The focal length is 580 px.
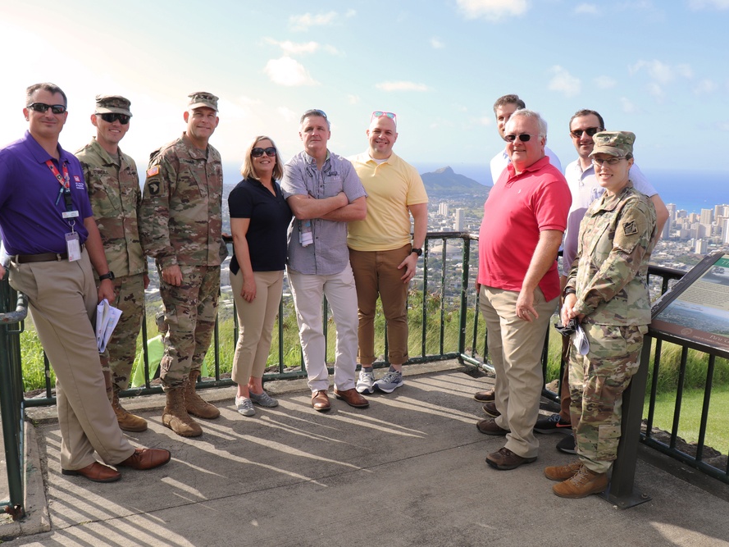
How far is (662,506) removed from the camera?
301 centimetres

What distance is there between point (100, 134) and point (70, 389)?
149cm

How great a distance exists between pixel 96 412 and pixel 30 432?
35.1 inches

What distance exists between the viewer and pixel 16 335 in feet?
11.2

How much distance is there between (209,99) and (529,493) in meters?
2.98

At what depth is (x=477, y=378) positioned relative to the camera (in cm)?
487

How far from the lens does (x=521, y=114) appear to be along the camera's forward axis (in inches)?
126

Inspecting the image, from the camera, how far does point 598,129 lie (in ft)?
11.8

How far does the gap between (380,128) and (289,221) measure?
3.12ft

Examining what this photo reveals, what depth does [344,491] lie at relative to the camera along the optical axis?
311 centimetres

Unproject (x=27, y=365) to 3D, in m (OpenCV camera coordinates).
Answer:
(-3.19, 0.87, 5.47)

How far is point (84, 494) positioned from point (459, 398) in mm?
2610

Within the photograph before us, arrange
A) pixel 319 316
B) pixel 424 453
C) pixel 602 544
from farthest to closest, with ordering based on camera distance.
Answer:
pixel 319 316 → pixel 424 453 → pixel 602 544

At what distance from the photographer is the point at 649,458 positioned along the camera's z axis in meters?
3.52

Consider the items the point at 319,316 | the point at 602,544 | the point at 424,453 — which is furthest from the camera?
the point at 319,316

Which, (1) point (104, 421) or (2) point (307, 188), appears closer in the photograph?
(1) point (104, 421)

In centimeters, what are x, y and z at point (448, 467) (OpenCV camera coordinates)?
(50, 114, 340)

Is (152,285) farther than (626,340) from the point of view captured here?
Yes

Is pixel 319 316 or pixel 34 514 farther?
pixel 319 316

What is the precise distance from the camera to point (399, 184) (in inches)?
167

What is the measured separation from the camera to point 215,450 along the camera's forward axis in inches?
140

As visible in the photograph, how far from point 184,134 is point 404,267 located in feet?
5.93

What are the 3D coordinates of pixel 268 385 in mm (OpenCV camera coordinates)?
(-761, 891, 4588)
